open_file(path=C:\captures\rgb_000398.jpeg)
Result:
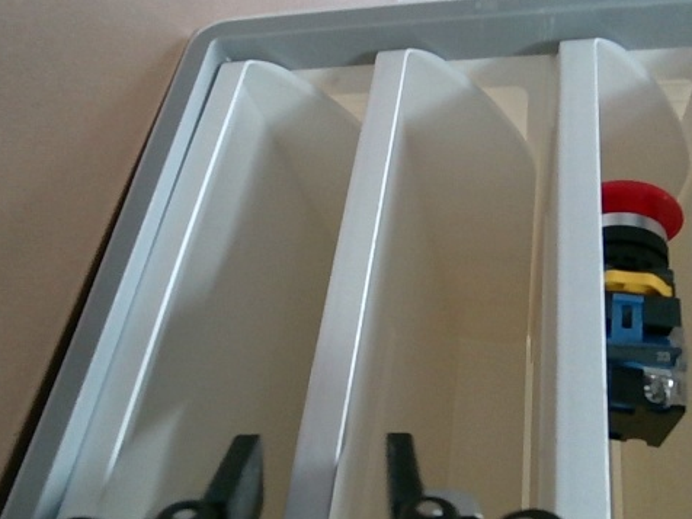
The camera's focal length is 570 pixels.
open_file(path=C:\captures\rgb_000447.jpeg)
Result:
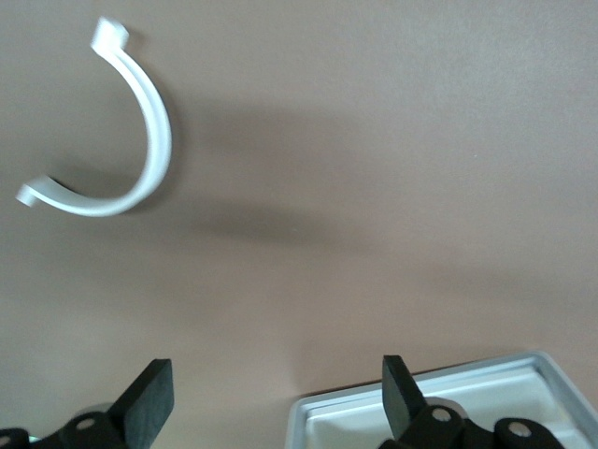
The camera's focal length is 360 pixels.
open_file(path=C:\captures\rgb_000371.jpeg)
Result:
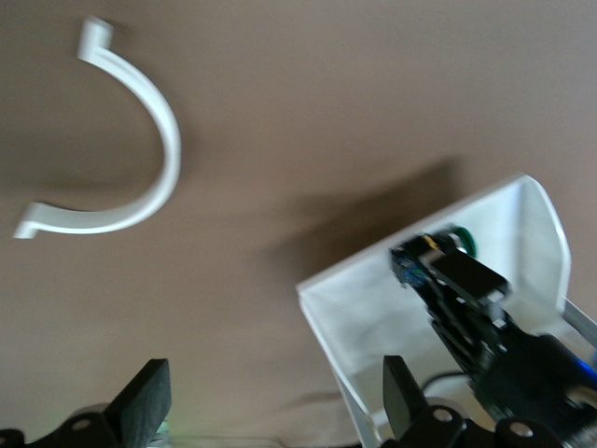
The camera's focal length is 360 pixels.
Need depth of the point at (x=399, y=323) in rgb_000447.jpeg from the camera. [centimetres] Relative to the camera, the point at (x=399, y=323) in rgb_000447.jpeg sits at a depth of 38.3 cm.
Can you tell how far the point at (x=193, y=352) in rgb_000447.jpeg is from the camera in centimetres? Relative to the camera, the point at (x=193, y=352) in rgb_000447.jpeg sits at a depth of 42.6 cm.
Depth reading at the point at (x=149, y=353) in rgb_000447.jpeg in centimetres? The point at (x=149, y=353) in rgb_000447.jpeg has a depth from the camera of 43.3 cm.
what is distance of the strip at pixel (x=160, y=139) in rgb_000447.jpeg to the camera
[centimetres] From the look of it, the strip at pixel (x=160, y=139) in rgb_000447.jpeg is 31.8 cm from the camera.
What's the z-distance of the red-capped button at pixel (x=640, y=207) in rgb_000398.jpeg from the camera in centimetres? The distance between the lens and the red-capped button at pixel (x=640, y=207) in rgb_000398.jpeg is 18.0 cm.
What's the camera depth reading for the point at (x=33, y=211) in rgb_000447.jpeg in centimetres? The distance from the camera to the point at (x=33, y=211) in rgb_000447.jpeg comes out to 37.4 cm.
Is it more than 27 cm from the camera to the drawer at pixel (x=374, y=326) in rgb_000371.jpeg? yes
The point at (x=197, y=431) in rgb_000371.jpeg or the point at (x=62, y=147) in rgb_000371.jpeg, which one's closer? Depth-wise, of the point at (x=62, y=147) in rgb_000371.jpeg and the point at (x=197, y=431) in rgb_000371.jpeg, the nearer is the point at (x=62, y=147) in rgb_000371.jpeg.
